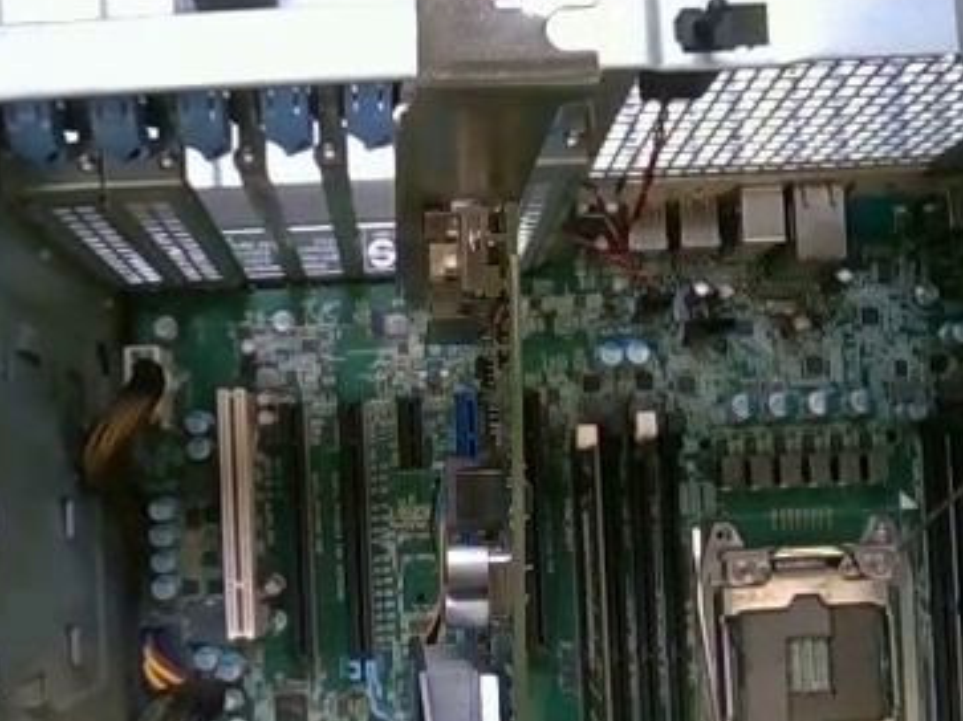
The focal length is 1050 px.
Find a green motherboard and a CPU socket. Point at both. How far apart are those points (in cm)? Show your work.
Green motherboard: pixel (791, 377), depth ~ 36.7 cm
CPU socket: pixel (807, 626), depth ~ 36.4 cm
Offset across the image ~ 8.7 cm
Depth offset = 36.7 - 36.4 = 0.3 cm
Distance = sqrt(offset across the image**2 + depth offset**2) = sqrt(8.7**2 + 0.3**2) = 8.7 cm
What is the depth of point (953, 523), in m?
0.366
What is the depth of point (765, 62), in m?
0.220
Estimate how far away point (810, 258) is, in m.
0.342
